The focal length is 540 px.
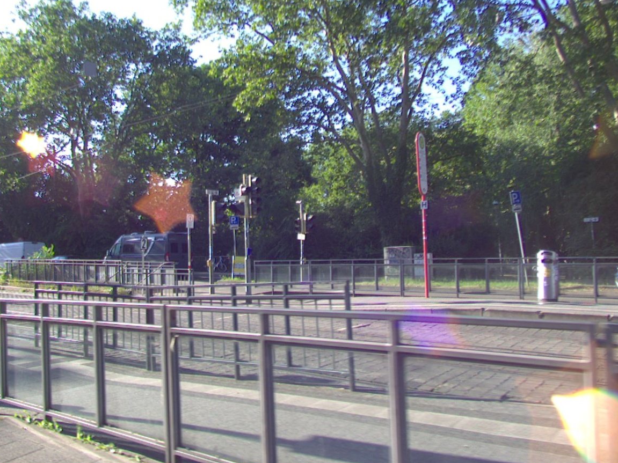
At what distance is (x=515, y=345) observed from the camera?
876 centimetres

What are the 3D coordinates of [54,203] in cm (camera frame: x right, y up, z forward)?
(-2156, 237, 4284)

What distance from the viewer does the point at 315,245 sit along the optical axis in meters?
30.8

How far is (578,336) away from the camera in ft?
31.9

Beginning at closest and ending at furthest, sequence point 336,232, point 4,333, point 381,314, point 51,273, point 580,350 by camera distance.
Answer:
point 580,350, point 4,333, point 381,314, point 51,273, point 336,232

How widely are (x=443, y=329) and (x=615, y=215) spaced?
16725mm

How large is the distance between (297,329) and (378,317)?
2144 millimetres

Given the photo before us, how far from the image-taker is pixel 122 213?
3646cm

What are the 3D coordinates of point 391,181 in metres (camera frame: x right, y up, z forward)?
(4.10, 2.46, 28.36)

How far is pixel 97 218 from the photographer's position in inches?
1601

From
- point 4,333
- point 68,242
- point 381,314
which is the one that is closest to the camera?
point 4,333

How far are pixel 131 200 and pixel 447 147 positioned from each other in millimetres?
23169

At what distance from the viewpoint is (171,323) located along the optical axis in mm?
11472

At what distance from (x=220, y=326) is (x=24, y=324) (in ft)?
15.5

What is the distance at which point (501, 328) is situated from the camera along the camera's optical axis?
1058cm

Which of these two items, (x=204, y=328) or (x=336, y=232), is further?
(x=336, y=232)

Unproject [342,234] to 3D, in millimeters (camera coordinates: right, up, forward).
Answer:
(1804, -171, 31234)

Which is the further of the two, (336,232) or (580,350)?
(336,232)

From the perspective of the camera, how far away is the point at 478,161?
31.3 metres

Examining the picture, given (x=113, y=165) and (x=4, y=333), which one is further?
(x=113, y=165)

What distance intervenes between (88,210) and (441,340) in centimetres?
3958

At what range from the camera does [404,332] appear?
10.2 meters

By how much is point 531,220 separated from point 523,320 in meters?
34.8
